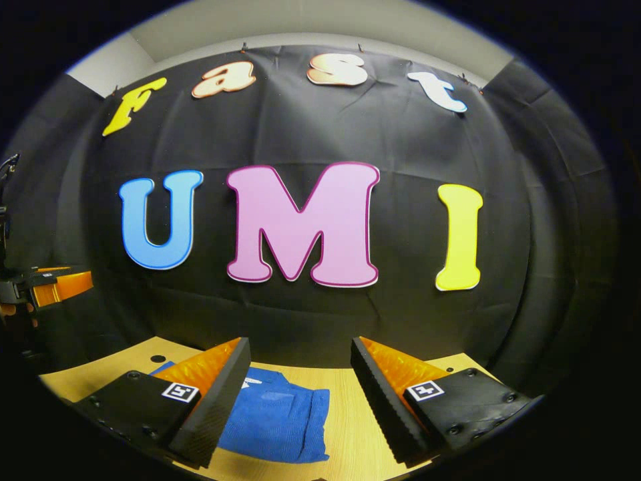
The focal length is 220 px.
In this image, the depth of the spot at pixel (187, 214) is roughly 47 cm.
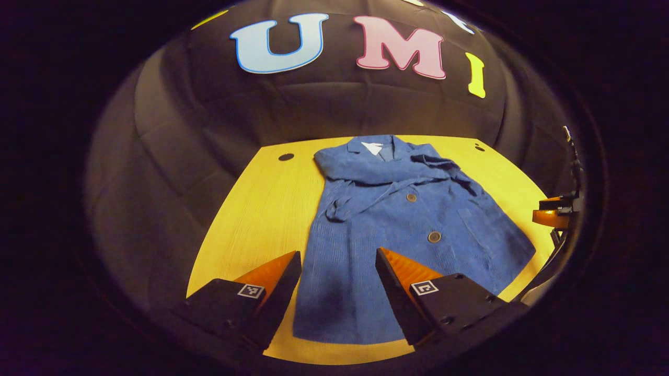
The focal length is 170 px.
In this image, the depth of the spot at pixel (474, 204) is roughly 27 cm.
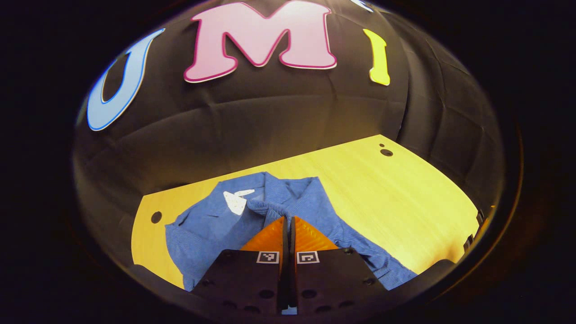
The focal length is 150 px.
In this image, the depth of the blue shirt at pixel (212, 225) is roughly 28 cm.
